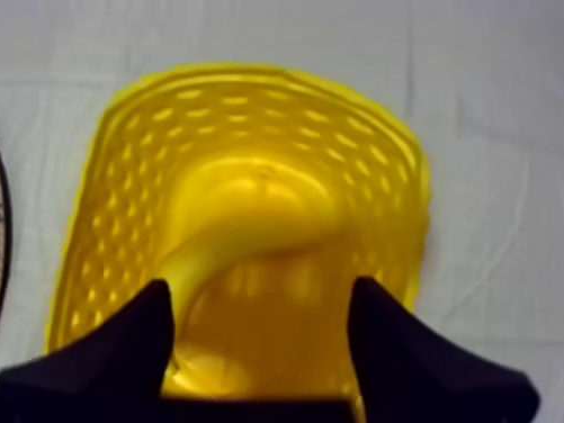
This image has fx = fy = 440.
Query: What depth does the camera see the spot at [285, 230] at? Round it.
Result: about 0.31 metres
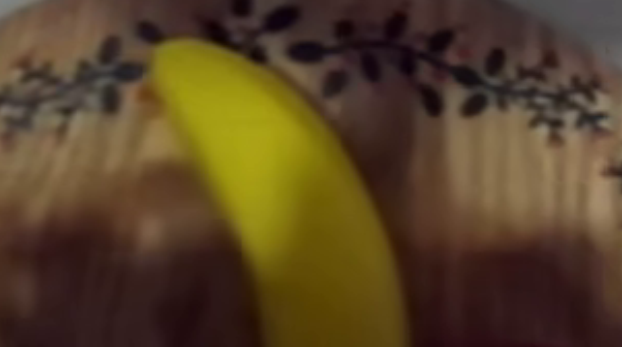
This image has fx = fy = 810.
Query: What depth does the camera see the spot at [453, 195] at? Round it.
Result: about 0.19 metres
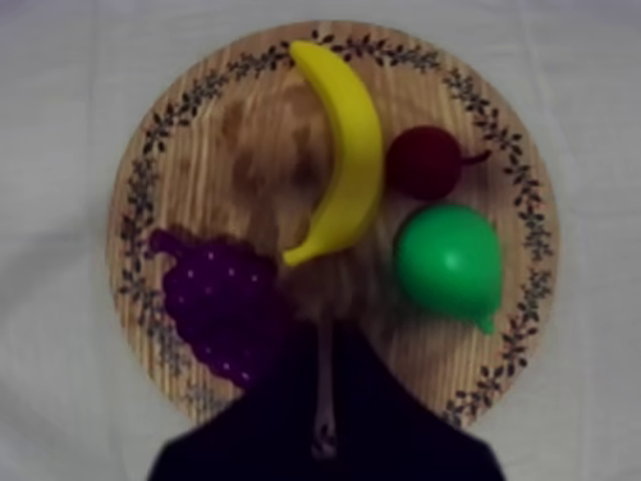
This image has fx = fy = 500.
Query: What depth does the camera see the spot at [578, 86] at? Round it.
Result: about 0.34 metres
